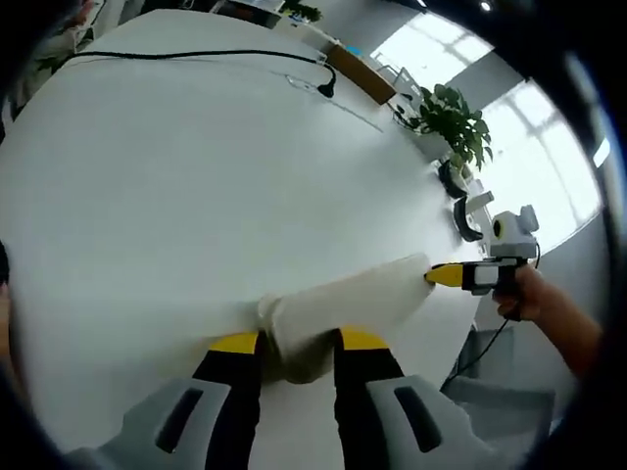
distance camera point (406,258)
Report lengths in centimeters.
Somewhere near 21.6 cm.
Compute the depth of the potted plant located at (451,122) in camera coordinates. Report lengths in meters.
Roughly 0.604 m.
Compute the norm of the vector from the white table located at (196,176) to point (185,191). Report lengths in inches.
Roughly 0.6 in.
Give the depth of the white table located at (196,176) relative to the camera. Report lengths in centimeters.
It's roughly 13.9 cm from the lens.
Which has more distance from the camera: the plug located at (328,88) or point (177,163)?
The plug located at (328,88) is further.
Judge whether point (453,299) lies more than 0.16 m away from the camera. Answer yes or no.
Yes.
